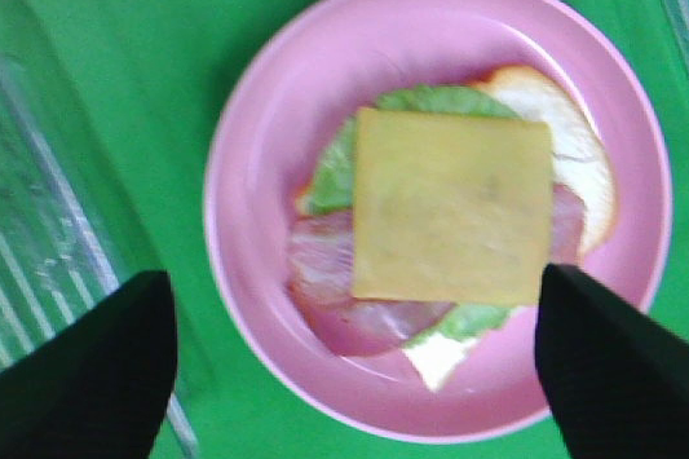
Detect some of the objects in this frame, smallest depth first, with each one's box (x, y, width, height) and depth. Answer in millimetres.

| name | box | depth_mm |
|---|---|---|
| green lettuce leaf | [304, 85, 213, 130] | 280 |
| ham slice | [288, 184, 296, 172] | 280 |
| yellow cheese slice | [352, 107, 200, 198] | 281 |
| green lettuce leaf | [403, 304, 109, 44] | 294 |
| bread slice | [471, 66, 147, 191] | 295 |

